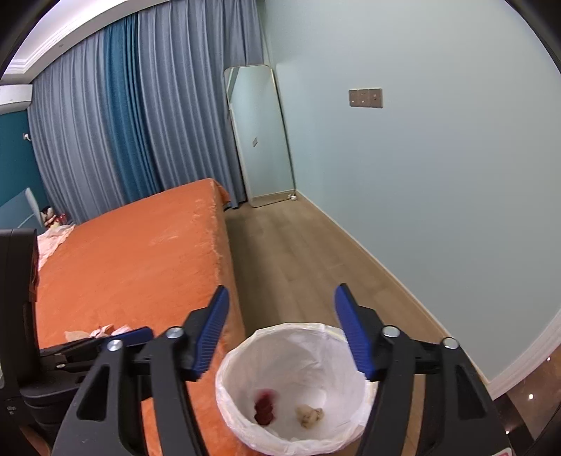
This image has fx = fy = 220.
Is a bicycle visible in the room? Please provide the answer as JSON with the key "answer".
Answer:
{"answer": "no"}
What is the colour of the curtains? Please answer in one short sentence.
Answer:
The curtains are grey and blue.
How much distance lies between the orange bedspread @ 140,253 and the spot @ 245,354, point to point (centimetres)? Digits only.
Answer:
65
So how far away from us is the dark red scrap @ 264,409 in this picture (centimetres)? Digits only.
Answer:
31
distance the surface at 243,289 and the surface at 393,213
(in centimetres) Digits only.
Answer:
87
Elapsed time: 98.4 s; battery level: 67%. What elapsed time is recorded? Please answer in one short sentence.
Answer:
The recorded elapsed time is 98.4 s.
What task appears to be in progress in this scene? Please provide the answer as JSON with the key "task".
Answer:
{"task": "collecting small crumpled scraps and placing them in a bin"}
